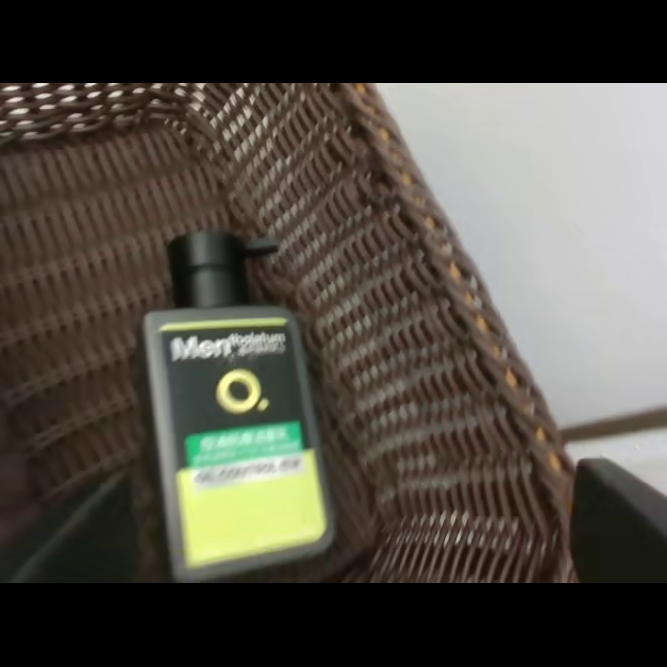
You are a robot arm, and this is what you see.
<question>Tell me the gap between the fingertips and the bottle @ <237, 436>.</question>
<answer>~116 mm.</answer>
